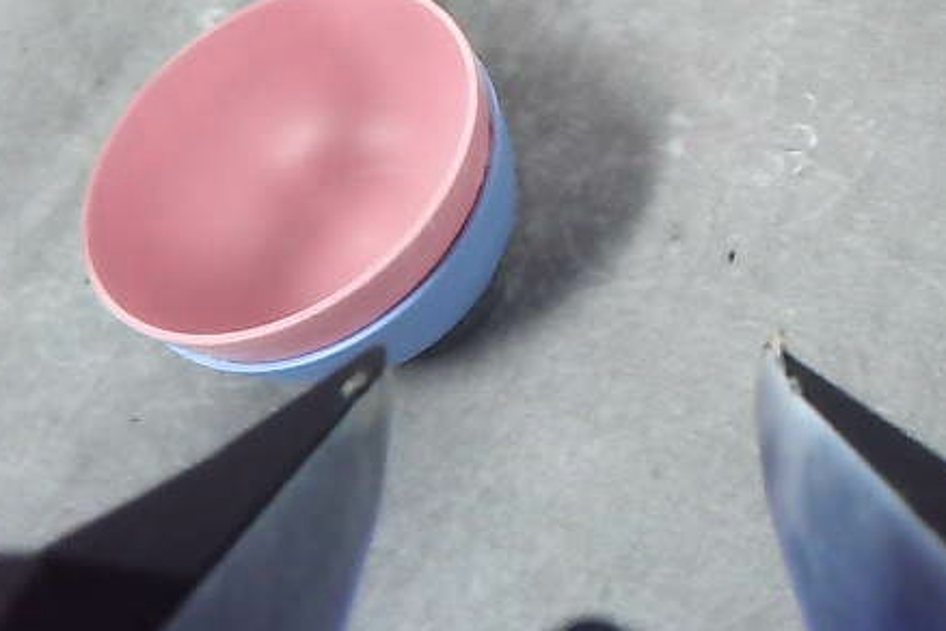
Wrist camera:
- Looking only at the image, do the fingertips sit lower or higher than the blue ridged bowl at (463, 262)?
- lower
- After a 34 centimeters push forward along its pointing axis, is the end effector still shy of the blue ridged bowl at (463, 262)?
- no
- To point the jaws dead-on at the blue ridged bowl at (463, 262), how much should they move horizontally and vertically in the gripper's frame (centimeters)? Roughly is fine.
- left 4 centimeters; down 6 centimeters
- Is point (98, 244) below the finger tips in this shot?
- no
